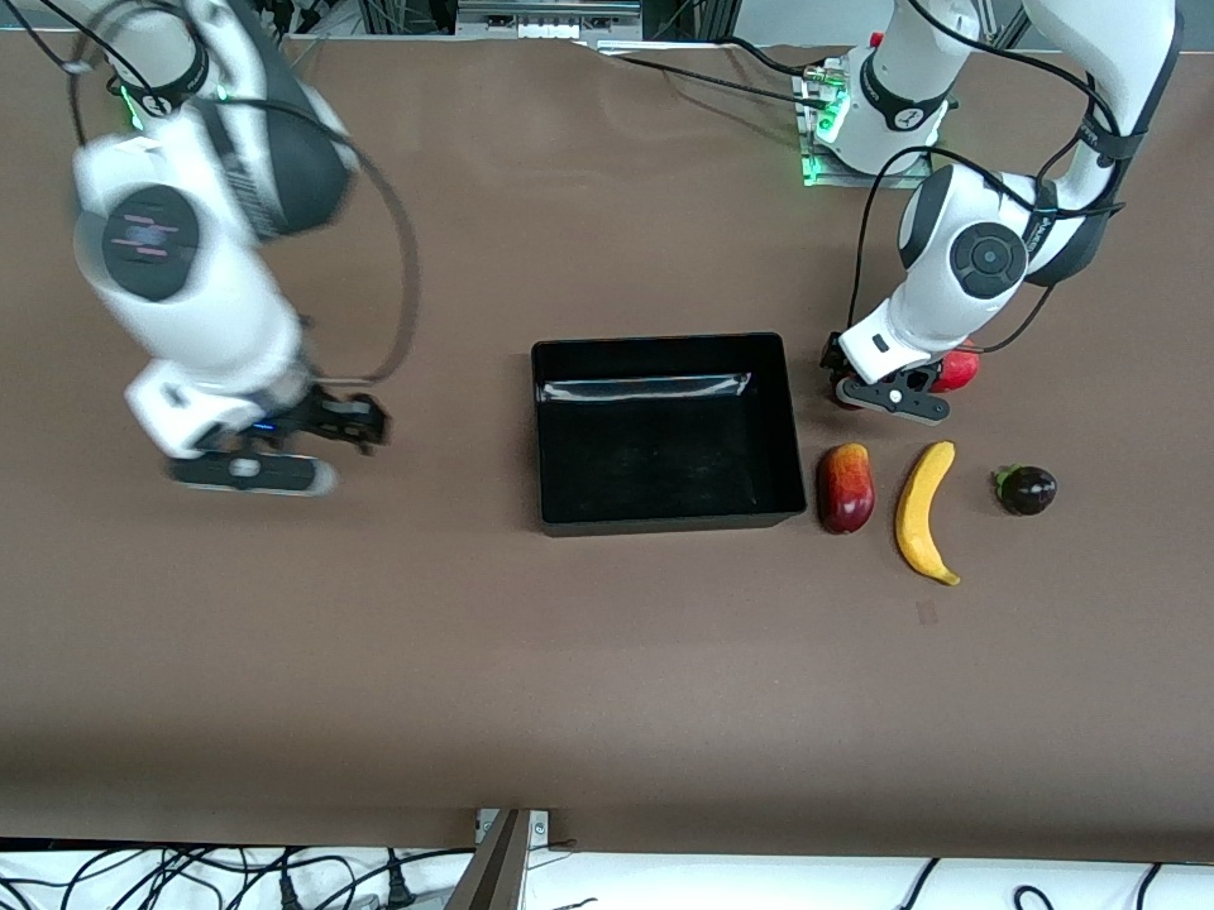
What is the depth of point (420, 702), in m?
1.01
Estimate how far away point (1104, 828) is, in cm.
96.6
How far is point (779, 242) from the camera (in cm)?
121.8
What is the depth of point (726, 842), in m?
0.96
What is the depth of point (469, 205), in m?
1.23
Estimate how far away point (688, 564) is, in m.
1.06
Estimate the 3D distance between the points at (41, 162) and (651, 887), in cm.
133.7
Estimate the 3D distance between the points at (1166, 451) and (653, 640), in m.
0.75
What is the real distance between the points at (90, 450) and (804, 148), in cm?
113.6
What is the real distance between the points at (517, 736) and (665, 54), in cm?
105.5
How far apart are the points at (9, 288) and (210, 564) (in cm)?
52.9
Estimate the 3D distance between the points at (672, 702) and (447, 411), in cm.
48.1
